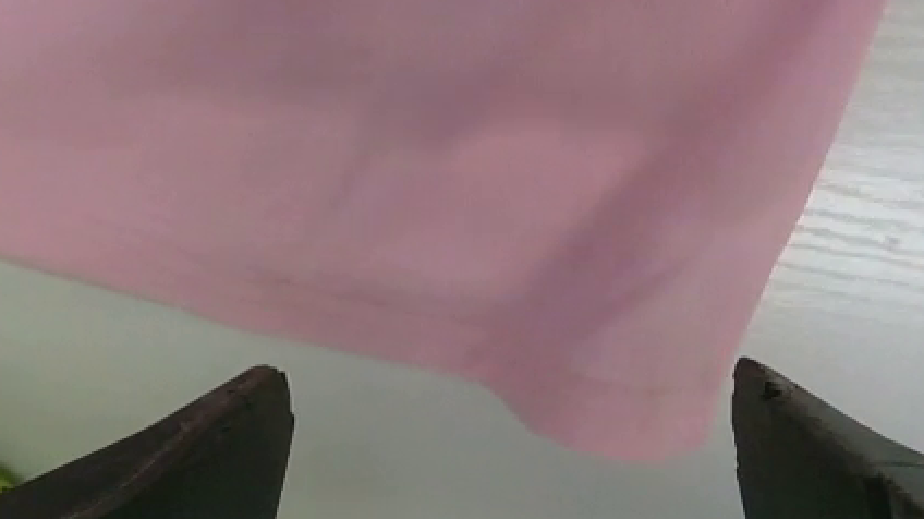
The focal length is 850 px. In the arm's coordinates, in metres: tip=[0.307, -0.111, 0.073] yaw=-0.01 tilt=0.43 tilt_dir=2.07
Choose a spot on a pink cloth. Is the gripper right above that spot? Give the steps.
Pink cloth: at (434, 59)
Spot straight below the gripper: (563, 242)
Offset right in the image ≈ -0.028 m
Offset up in the image ≈ 0.042 m
Image right, in the arm's axes = (cos(yaw), sin(yaw)) = (cos(-0.01), sin(-0.01)) = (1.000, -0.010)
Image up, in the arm's axes = (-sin(yaw), cos(yaw)) = (0.010, 1.000)
Move = offset right × image right + offset up × image up = -0.028 × (1.000, -0.010) + 0.042 × (0.010, 1.000) = (-0.028, 0.042) m
New position = tip + move = (0.307, -0.111) + (-0.028, 0.042) = (0.279, -0.069) m
Length of the move = √((-0.028)² + 0.042²) = 0.050 m
Lined up (within 0.02 m)? 0.050 ≥ 0.02, so no
